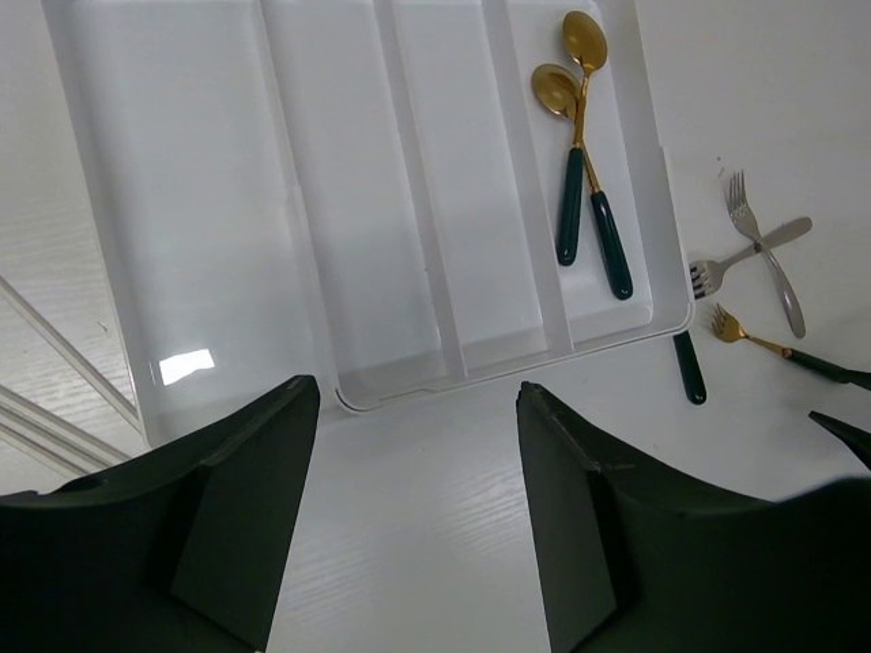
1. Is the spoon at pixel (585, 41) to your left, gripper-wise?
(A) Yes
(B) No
(B)
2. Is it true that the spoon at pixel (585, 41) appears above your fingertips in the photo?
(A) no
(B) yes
(B)
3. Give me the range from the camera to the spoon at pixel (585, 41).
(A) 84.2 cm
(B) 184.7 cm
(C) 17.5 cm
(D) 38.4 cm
(D)
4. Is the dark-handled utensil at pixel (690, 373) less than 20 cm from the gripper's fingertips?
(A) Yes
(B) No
(B)
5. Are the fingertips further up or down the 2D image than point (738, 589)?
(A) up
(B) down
(A)
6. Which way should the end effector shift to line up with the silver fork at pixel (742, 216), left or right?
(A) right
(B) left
(A)
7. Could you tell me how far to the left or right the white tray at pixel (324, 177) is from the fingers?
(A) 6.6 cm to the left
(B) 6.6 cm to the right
(A)
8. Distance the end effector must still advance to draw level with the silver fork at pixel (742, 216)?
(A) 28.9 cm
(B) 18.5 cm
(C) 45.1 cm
(A)
